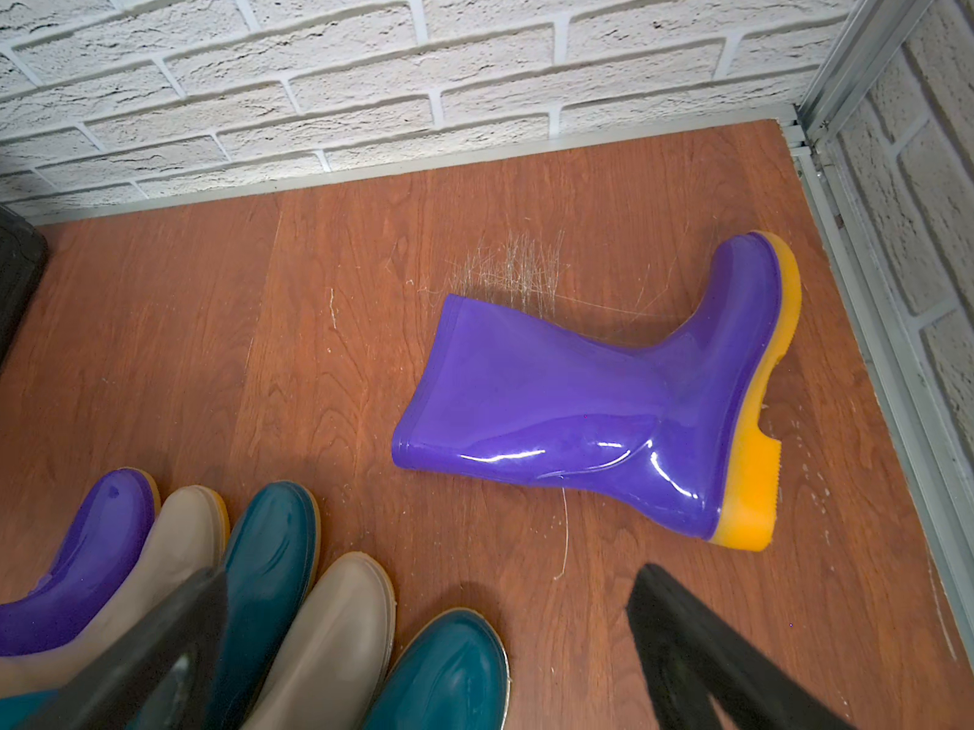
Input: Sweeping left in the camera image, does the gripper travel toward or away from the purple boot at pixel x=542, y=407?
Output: away from
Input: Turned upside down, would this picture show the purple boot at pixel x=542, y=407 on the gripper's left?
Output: yes
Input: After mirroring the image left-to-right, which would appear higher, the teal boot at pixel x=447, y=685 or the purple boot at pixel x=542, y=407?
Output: the purple boot
